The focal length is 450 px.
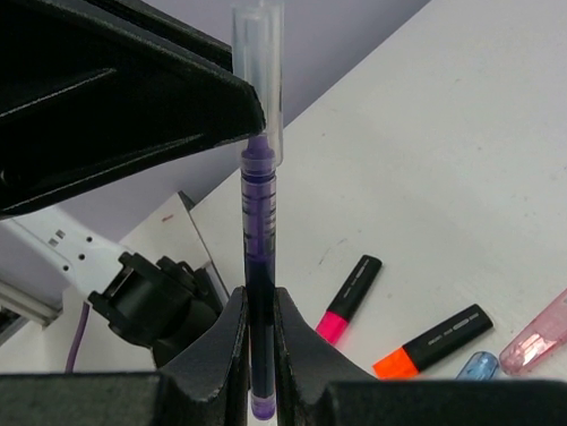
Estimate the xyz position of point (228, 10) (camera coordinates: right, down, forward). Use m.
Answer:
(-0.078, -0.281, 0.631)

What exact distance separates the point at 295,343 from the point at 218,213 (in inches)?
22.64

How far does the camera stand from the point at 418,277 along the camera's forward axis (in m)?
0.43

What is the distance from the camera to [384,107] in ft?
2.00

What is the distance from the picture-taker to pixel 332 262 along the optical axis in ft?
1.64

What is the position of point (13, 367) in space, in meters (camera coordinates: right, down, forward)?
(-0.445, 0.254, 0.698)

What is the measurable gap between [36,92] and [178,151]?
3.7 centimetres

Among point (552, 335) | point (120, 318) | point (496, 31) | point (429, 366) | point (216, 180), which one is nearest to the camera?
point (552, 335)

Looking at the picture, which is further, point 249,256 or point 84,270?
point 84,270

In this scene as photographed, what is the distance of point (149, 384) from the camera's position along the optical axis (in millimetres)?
38

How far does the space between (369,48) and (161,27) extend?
692 mm

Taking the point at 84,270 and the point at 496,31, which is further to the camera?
the point at 496,31

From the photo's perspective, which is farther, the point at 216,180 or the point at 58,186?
the point at 216,180

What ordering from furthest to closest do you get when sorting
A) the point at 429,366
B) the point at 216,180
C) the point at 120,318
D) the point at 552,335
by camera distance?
the point at 216,180
the point at 120,318
the point at 429,366
the point at 552,335

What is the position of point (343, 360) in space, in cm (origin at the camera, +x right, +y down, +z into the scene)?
(1.2, 3.0, 8.8)

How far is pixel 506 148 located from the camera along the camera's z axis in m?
0.47

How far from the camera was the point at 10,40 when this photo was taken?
0.10 m

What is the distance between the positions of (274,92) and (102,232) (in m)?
0.68

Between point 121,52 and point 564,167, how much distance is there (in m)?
0.44

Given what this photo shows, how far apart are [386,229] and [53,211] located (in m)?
0.34

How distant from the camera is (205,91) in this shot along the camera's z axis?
0.10 meters

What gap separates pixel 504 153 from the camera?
0.47 metres

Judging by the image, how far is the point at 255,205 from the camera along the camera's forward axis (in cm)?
12.2
